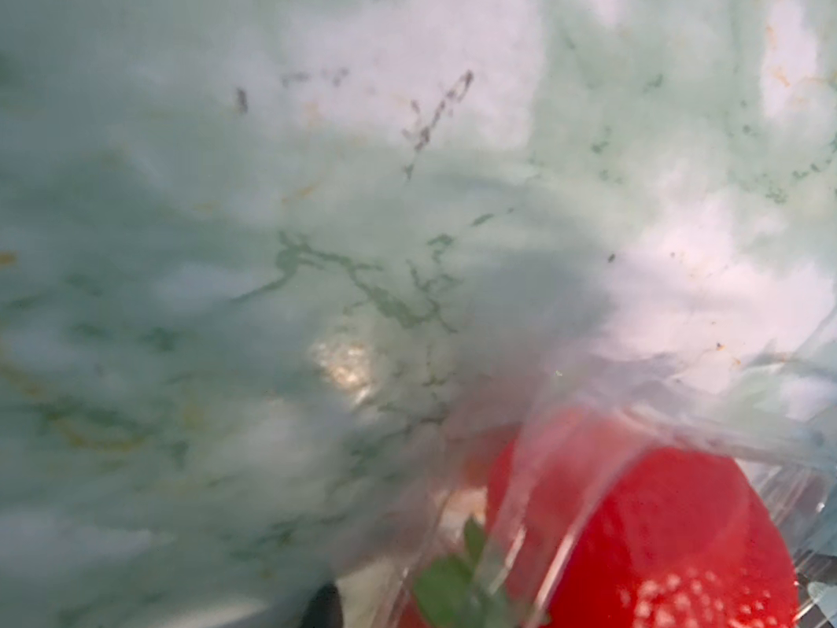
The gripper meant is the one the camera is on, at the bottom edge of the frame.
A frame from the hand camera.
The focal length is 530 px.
<question>You're trying to reach the strawberry located at (765, 598). Move left or right?</question>
<answer>Right</answer>
<question>By how much should the gripper move forward to bring its tips level with the strawberry located at (765, 598)?</question>
<answer>About 1.0 cm</answer>
